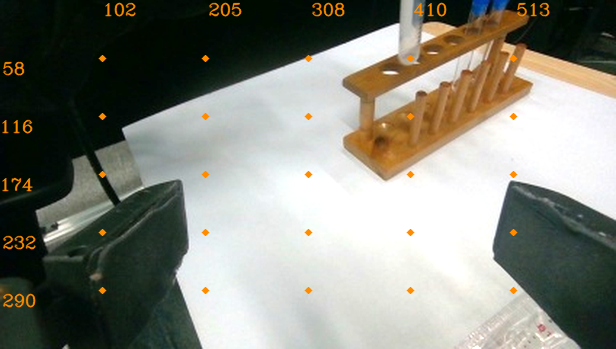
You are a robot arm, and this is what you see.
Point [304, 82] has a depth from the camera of 0.463 metres.
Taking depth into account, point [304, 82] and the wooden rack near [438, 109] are 0.219 metres apart.
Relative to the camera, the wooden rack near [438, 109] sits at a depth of 0.303 metres.
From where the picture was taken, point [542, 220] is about 0.071 metres away.
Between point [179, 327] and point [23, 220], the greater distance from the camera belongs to point [23, 220].
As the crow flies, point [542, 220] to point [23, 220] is 0.406 metres.
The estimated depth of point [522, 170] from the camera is 0.302 metres.
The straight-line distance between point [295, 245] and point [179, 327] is 0.110 metres.
